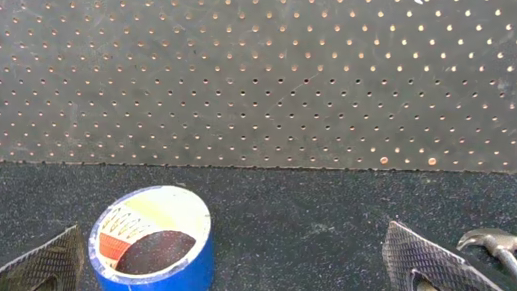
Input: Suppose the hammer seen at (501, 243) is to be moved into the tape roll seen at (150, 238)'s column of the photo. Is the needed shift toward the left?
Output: yes
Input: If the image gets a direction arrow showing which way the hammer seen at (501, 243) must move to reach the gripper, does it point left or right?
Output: left
